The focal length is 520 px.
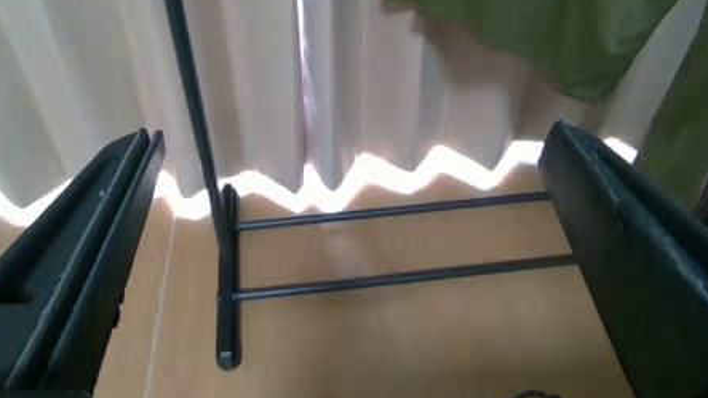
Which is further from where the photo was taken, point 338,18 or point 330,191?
point 330,191

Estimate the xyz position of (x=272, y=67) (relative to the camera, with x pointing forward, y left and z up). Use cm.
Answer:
(89.0, 14.7, 23.4)

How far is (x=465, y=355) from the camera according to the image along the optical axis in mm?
888

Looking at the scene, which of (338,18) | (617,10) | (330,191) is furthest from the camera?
(330,191)

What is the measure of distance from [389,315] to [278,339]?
0.648 ft

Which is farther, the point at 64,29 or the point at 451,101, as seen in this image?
the point at 451,101

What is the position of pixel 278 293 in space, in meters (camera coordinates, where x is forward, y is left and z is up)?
(0.945, 0.141, -0.170)

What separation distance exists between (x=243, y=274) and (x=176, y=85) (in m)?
0.374

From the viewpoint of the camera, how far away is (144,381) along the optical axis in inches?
33.02

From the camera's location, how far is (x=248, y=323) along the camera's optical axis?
91.4 centimetres

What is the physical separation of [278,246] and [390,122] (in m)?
0.335

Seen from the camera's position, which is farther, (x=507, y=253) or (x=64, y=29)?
(x=507, y=253)

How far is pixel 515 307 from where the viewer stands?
3.124 ft

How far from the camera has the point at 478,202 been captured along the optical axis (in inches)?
43.20

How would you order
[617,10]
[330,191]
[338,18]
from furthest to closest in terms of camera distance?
[330,191] → [338,18] → [617,10]

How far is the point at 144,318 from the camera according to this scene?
3.011 feet

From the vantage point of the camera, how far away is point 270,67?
891 millimetres

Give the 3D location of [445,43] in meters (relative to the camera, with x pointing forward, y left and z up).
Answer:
(0.896, -0.155, 0.272)

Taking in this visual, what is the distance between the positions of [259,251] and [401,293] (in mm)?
287

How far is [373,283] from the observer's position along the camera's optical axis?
0.972m

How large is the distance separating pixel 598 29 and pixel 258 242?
697 millimetres

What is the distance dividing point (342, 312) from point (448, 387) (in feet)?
0.699

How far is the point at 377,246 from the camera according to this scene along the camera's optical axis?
103.3cm
